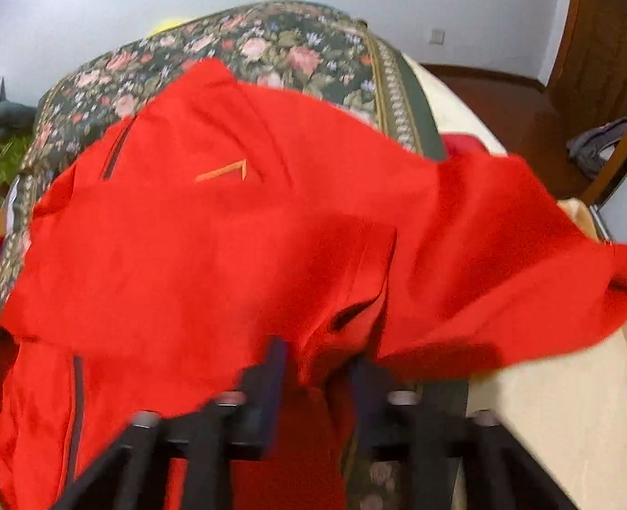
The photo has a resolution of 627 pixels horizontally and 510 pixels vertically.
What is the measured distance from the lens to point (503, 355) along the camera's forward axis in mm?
111

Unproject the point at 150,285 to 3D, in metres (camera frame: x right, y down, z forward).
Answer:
(-0.097, 0.017, 0.148)

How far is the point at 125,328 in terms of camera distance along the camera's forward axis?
0.140 meters

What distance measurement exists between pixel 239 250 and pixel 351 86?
277mm

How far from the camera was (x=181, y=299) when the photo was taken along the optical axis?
0.463ft

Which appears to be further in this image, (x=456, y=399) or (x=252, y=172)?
(x=252, y=172)

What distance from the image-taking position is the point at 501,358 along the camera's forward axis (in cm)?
11.1

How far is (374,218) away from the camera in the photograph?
0.556 ft

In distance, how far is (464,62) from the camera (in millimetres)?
1142

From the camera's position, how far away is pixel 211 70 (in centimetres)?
25.0

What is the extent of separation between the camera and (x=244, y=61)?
0.297 meters

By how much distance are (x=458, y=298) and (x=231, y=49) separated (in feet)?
1.316

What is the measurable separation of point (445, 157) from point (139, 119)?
292 mm

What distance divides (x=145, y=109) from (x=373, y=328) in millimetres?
297

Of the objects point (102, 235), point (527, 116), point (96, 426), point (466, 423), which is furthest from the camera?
point (527, 116)

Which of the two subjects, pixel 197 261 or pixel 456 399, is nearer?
pixel 456 399

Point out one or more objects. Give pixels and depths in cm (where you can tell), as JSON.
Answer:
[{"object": "large red jacket", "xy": [229, 247], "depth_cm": 14.9}, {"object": "green floral bedspread", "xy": [275, 50], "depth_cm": 30.5}, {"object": "cream mattress", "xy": [549, 431]}, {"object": "wooden door", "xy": [613, 55]}]

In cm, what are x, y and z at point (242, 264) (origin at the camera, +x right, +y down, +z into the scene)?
(-3.7, 0.5, 14.2)
